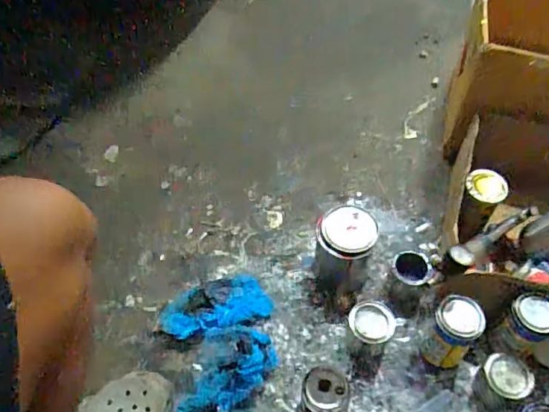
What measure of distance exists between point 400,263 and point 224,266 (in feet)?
1.076

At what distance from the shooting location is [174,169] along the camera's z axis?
107.0 cm

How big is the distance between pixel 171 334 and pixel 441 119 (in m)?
0.736

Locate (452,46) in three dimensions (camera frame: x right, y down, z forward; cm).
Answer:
(44.7, -40.0, 119.2)

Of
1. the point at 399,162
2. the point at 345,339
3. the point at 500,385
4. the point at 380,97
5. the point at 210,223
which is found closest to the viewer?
the point at 500,385

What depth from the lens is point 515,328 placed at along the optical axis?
2.378 feet

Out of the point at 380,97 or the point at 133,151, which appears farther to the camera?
the point at 380,97

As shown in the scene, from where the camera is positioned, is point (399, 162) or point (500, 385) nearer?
point (500, 385)

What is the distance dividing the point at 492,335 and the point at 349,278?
10.27 inches

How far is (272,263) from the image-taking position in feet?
3.040

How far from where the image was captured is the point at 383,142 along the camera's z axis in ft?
3.601

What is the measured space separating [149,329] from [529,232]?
27.29 inches

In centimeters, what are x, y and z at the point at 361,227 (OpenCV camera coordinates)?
(14.8, 3.6, 81.5)

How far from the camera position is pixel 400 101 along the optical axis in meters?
1.256

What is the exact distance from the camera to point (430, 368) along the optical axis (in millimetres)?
788

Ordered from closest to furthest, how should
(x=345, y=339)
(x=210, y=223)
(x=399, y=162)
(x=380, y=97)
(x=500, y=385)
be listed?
(x=500, y=385), (x=345, y=339), (x=210, y=223), (x=399, y=162), (x=380, y=97)

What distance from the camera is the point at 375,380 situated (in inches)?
31.10

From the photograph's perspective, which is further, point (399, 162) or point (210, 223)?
point (399, 162)

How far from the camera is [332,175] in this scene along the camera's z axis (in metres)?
1.057

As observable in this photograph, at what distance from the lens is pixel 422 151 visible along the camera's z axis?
3.525ft

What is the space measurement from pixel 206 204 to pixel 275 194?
14.3 cm

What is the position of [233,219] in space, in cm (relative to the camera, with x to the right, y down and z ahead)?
(-8.3, 2.8, 98.9)

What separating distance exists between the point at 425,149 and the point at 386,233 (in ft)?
0.822
